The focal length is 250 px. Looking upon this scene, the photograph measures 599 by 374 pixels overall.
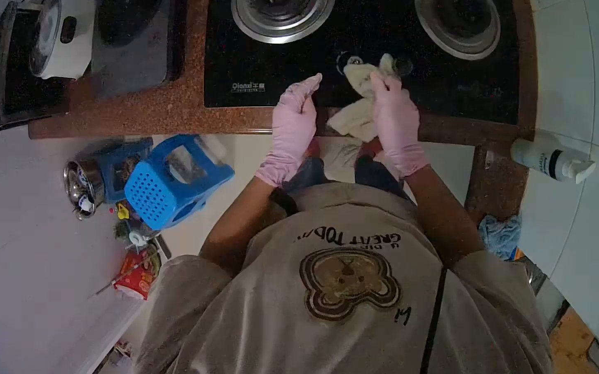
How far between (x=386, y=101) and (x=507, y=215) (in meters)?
0.48

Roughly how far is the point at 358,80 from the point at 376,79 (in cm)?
3.8

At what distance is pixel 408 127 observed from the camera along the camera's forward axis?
1.391 ft

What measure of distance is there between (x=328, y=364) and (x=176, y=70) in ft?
2.10

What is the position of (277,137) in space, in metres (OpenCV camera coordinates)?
(-0.037, -0.083, 0.423)

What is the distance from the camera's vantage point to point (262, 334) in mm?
188

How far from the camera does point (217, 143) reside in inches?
56.04

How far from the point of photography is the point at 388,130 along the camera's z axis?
0.43 m

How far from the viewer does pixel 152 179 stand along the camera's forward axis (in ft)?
3.28

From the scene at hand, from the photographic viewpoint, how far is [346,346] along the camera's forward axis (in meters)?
0.17

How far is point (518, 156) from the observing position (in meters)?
0.48

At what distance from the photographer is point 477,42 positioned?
0.38 m

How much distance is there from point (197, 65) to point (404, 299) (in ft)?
1.96

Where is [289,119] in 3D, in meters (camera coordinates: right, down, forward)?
(-0.018, -0.114, 0.418)

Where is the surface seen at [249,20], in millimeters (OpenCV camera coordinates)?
(-111, -350, 446)

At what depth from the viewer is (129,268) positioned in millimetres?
1479
